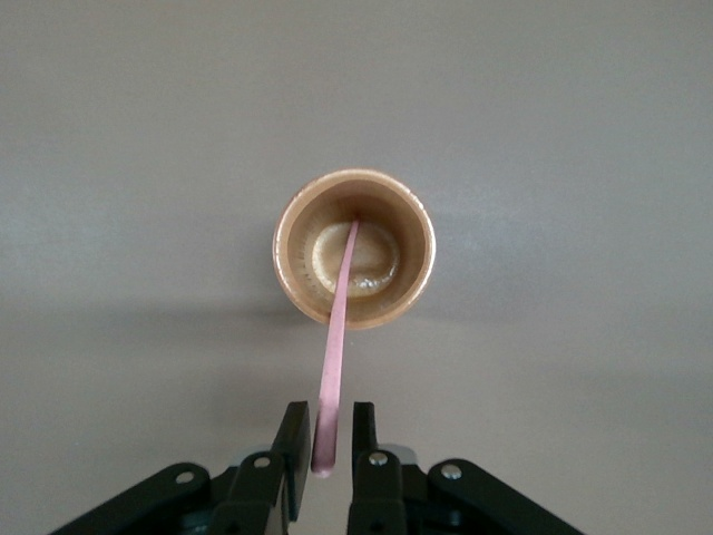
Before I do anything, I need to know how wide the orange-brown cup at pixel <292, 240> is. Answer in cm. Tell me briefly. To fit around the orange-brown cup at pixel <292, 240>, the fingers should spread 8.1cm.
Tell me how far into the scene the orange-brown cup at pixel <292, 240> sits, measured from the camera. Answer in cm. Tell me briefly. The camera sees the orange-brown cup at pixel <292, 240> at a depth of 23.4cm.
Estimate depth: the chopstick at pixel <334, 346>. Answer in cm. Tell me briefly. Seen from the camera, the chopstick at pixel <334, 346> lies at a depth of 17.8cm.
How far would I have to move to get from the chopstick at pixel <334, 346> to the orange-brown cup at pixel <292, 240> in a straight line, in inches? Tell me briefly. distance from the chopstick at pixel <334, 346> to the orange-brown cup at pixel <292, 240> is roughly 3.1in
